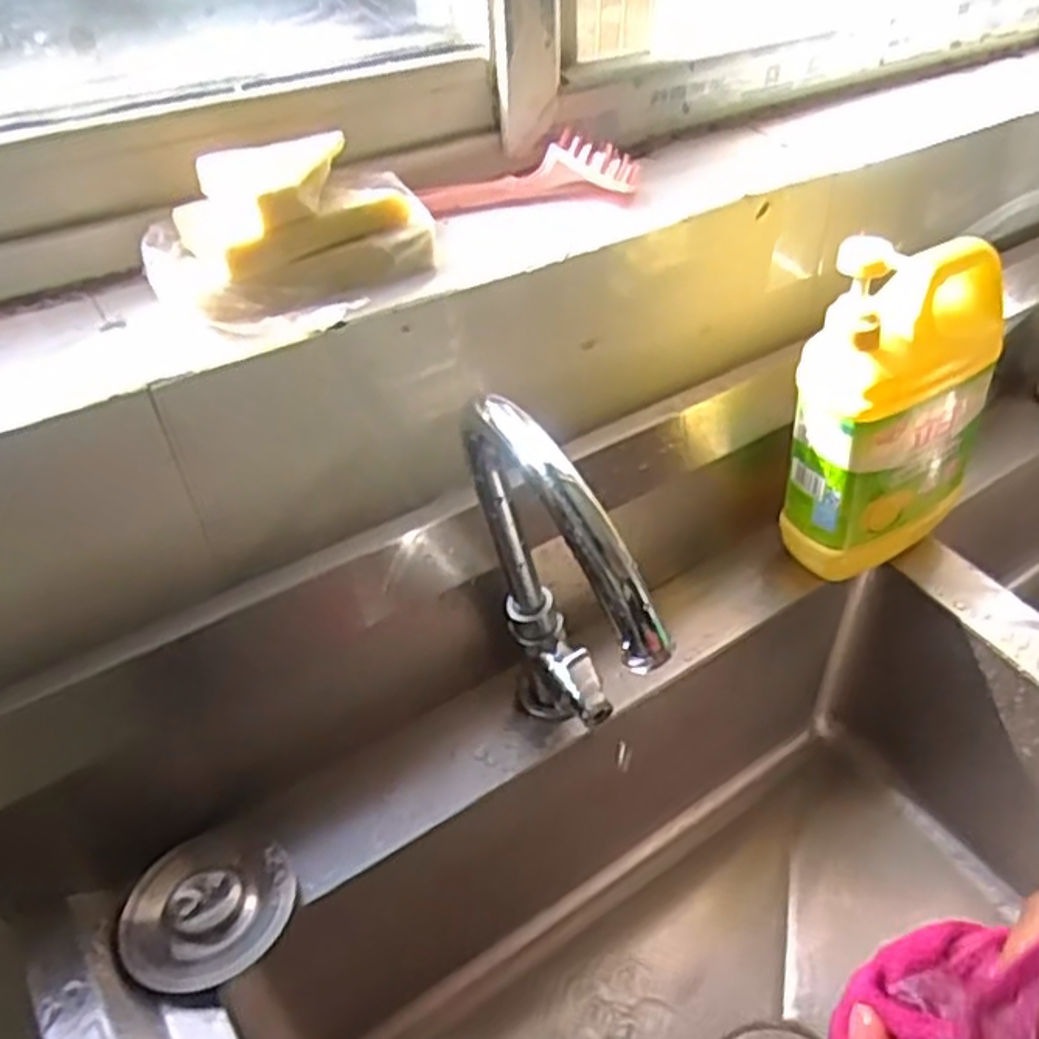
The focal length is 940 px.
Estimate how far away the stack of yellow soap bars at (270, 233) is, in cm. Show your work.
Edges: (147, 281), (406, 186)
Physical size ≈ 14.0 cm
Size in pixels = √((406 - 147)² + (281 - 186)²) = 276 px
Depth = focal length × physical size / size in pixels = 940 × 14.0 / 276 = 47.7 cm
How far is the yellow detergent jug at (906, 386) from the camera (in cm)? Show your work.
Edges: (940, 245), (836, 582)
Physical size ≈ 23.6 cm
Size in pixels = √((940 - 836)² + (582 - 245)²) = 353 px
Depth = focal length × physical size / size in pixels = 940 × 23.6 / 353 = 62.8 cm
